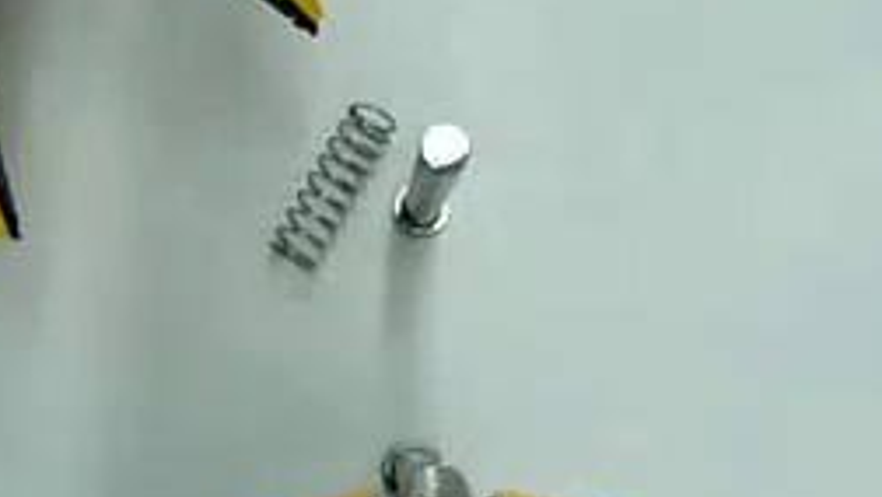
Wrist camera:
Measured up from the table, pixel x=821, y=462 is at 0.000 metres.
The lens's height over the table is 0.216 metres.
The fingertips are 0.079 metres off the table.
